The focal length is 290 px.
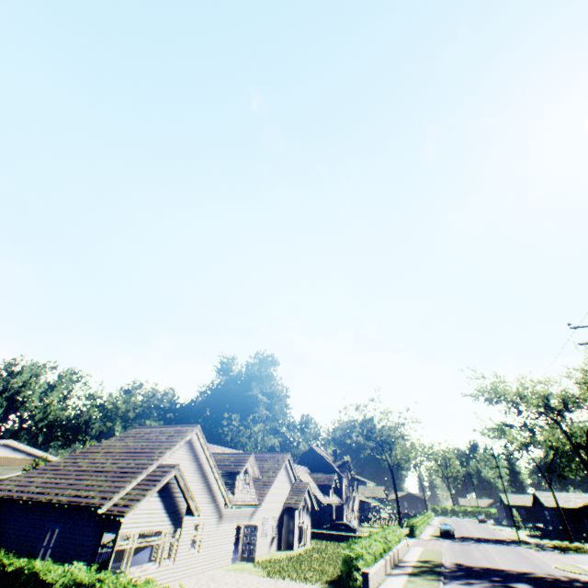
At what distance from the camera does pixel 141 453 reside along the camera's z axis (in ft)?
57.3

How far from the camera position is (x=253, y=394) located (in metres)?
70.6

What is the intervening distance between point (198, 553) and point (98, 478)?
8178mm

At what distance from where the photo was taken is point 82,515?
1370 cm

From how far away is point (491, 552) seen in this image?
31469mm

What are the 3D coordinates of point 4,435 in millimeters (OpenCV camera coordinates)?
(-66243, 32229, 67188)

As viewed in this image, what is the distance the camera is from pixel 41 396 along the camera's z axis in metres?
70.8

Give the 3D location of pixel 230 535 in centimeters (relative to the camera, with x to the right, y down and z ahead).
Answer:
(-459, 1734, 2114)

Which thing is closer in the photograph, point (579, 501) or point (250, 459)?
point (250, 459)

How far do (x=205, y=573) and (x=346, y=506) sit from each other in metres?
35.6

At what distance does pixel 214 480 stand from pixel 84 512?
8642mm

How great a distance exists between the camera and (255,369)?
75500 mm

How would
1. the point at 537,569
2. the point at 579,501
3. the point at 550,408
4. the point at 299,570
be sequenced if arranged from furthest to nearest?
the point at 579,501
the point at 550,408
the point at 537,569
the point at 299,570

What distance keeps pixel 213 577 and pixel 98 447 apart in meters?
10.7

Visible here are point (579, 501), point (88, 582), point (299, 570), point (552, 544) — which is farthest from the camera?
point (579, 501)

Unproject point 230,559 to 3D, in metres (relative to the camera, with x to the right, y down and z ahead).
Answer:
(-4.49, 18.65, 20.69)

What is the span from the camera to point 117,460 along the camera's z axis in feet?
56.4

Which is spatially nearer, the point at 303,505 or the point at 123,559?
the point at 123,559

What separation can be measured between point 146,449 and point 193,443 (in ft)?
9.50

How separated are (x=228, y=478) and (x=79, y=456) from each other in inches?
420

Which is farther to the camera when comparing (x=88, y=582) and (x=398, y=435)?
(x=398, y=435)

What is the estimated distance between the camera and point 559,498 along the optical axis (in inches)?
2090

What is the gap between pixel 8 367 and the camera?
64.4 m
